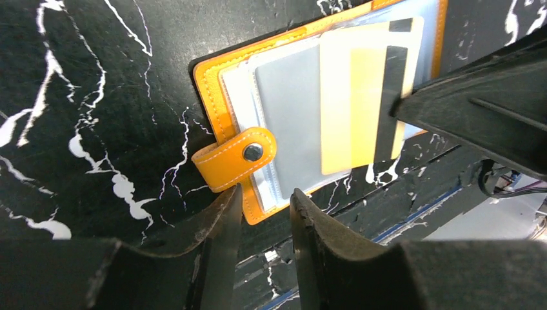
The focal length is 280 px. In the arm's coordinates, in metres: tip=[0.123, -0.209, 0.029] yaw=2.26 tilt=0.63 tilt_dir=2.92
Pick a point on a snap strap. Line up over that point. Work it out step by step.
Snap strap: pixel (233, 158)
Going straight down, the gripper lands at: (255, 182)
Offset right in the image ≈ -0.016 m
Offset up in the image ≈ 0.025 m
Image right, in the arm's axes = (cos(yaw), sin(yaw)) = (cos(2.26), sin(2.26)) = (-0.636, 0.772)
Image up, in the arm's axes = (-sin(yaw), cos(yaw)) = (-0.772, -0.636)
Move = offset right · image right + offset up · image up = -0.016 · (-0.636, 0.772) + 0.025 · (-0.772, -0.636) = (-0.009, -0.028) m
New position = tip + move = (0.123, -0.209) + (-0.009, -0.028) = (0.114, -0.237) m
Distance to move = √((-0.009)² + (-0.028)²) = 0.029 m
Already lined up (within 0.02 m)? 0.029 ≥ 0.02, so no
